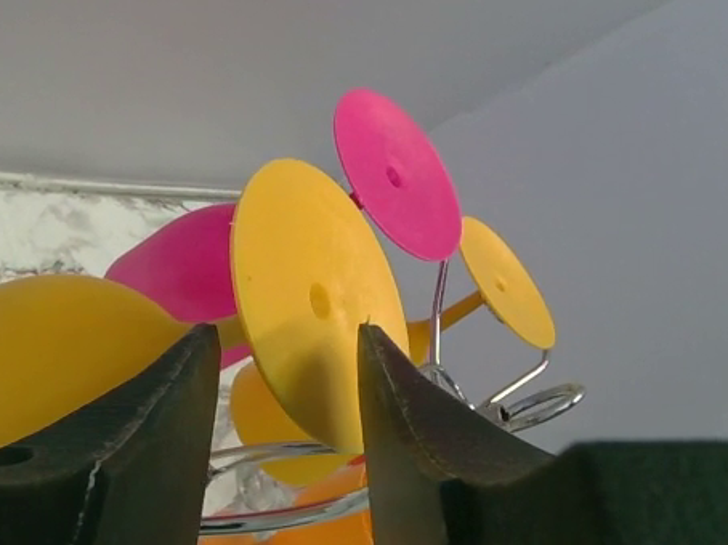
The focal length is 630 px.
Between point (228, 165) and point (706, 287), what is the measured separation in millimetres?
633

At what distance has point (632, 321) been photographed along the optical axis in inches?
35.05

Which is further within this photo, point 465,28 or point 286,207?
point 465,28

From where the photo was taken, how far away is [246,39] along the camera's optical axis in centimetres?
46.5

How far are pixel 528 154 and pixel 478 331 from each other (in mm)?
272

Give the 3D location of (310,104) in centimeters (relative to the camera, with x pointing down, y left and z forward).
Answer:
(-17.6, 5.7, 65.2)

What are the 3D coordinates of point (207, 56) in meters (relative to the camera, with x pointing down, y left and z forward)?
(-0.165, 0.120, 0.468)

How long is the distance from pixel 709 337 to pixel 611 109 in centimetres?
32.7

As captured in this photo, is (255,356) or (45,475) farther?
(255,356)

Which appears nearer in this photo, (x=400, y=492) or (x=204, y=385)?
(x=400, y=492)

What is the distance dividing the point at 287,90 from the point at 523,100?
1.479 feet

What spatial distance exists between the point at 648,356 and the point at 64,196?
76.1cm

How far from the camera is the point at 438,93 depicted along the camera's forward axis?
803 mm

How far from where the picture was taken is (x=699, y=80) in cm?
82.8

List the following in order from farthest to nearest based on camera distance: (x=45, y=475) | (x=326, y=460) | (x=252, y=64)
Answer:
(x=252, y=64) → (x=326, y=460) → (x=45, y=475)

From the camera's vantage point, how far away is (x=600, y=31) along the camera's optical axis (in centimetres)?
82.5

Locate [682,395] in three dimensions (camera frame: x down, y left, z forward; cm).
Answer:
(16.3, -42.3, 87.2)

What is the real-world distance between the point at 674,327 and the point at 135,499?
0.908 meters

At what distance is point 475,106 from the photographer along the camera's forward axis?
931mm

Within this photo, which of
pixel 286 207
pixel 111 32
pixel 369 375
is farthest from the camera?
pixel 111 32

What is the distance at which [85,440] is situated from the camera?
0.079m

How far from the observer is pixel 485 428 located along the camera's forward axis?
0.087 metres

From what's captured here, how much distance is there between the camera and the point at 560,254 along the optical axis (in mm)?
920
